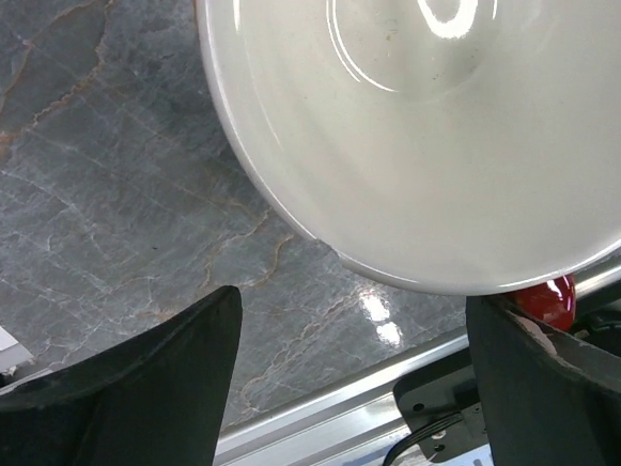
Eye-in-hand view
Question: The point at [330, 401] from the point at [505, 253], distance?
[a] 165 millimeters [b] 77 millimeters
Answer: a

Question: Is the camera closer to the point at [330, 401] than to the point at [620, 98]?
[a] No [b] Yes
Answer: a

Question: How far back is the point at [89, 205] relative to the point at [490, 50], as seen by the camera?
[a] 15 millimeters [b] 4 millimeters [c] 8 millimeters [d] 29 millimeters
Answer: d

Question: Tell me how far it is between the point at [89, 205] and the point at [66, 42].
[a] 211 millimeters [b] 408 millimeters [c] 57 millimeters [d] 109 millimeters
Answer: c

